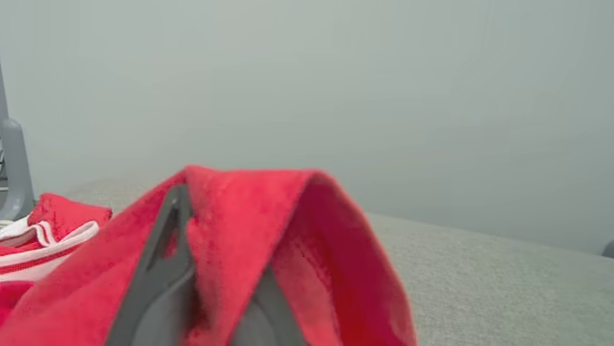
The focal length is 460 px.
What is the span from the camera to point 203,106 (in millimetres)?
680

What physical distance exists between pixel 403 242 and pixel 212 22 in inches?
16.02

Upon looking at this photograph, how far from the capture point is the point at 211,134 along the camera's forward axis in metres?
0.701

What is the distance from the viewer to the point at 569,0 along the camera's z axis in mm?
573

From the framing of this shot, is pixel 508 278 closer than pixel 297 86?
Yes

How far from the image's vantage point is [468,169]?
2.244 ft

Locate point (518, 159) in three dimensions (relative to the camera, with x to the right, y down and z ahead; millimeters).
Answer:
(273, -18, 669)

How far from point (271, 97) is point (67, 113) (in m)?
0.351

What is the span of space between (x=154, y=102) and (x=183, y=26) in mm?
130

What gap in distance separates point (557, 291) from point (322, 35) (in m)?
0.399

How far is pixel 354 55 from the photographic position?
0.626 meters

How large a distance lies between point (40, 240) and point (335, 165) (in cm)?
48.3

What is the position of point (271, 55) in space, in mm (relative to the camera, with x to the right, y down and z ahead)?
(-49, -162, 635)

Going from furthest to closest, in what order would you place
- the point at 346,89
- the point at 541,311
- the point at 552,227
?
the point at 552,227 → the point at 346,89 → the point at 541,311

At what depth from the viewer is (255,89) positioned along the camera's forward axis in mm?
660

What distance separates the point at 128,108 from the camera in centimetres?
69.5

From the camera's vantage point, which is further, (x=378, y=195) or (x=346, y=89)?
(x=378, y=195)

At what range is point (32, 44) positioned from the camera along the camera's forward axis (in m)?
0.658

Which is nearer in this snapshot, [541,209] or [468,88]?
[468,88]

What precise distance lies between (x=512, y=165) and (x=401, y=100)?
17.2cm

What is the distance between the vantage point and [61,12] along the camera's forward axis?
2.067 ft

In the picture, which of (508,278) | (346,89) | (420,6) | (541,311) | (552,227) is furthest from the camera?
(552,227)

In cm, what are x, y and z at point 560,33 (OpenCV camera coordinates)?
(29.0, -16.3, 59.1)
